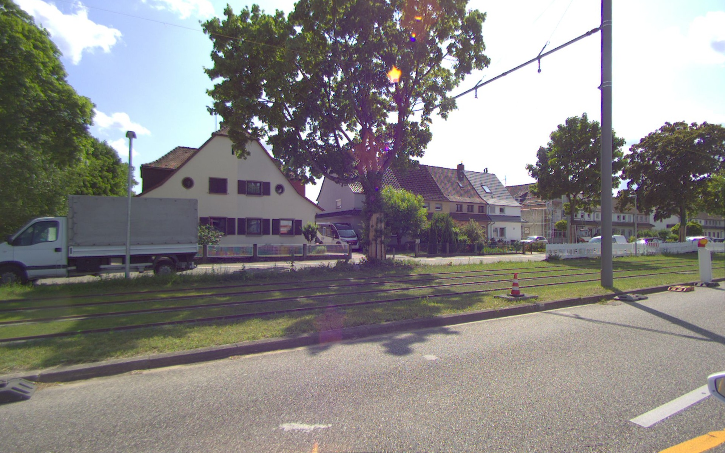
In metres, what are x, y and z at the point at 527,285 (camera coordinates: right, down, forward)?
(4.74, 1.59, 10.85)

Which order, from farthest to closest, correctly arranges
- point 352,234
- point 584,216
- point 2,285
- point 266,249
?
point 584,216 > point 352,234 > point 266,249 > point 2,285

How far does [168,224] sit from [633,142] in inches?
1651

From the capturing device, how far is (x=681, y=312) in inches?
292

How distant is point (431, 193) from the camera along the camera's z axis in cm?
4346

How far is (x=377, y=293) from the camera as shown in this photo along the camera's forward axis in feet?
31.4

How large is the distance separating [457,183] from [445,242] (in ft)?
64.5

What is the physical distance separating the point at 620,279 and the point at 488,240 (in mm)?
27265

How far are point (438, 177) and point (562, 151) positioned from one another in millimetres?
22073

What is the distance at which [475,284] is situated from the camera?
11.5m

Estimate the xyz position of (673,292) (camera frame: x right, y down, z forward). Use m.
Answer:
(8.33, 1.65, 10.03)

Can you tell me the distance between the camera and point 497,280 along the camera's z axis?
484 inches

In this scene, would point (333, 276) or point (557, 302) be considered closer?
point (557, 302)

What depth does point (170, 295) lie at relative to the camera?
30.2 ft

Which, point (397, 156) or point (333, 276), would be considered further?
point (397, 156)

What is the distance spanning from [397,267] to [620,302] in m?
8.73

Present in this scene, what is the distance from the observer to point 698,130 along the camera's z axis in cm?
3181

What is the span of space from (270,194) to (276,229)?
8.63 ft

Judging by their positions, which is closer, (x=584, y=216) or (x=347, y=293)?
(x=347, y=293)

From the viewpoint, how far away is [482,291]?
32.5 feet

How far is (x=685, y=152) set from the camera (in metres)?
32.1

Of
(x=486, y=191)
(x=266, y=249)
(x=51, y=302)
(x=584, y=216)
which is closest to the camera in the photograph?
(x=51, y=302)

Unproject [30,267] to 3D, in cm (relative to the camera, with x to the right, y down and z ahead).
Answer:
(-1012, 111, 1125)
